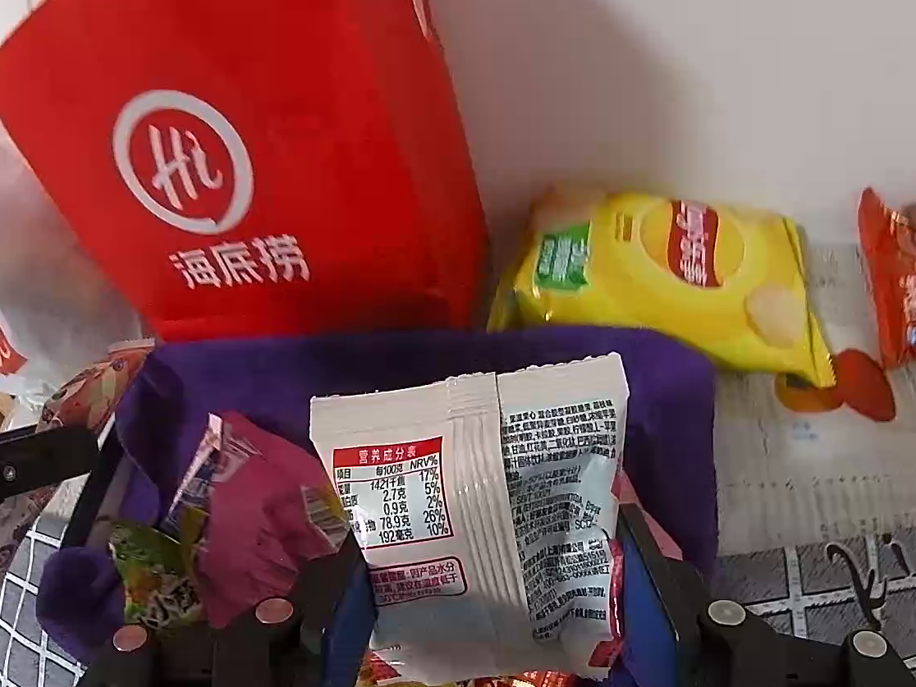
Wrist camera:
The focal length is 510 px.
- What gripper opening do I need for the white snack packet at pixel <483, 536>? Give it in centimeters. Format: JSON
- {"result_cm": 5.2}
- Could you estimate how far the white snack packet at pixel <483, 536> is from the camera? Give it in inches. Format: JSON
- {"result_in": 3.7}
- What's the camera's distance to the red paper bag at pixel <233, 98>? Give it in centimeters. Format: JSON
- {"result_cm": 15.7}
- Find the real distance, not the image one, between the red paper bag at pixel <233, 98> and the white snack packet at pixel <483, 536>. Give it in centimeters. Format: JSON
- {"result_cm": 18.8}
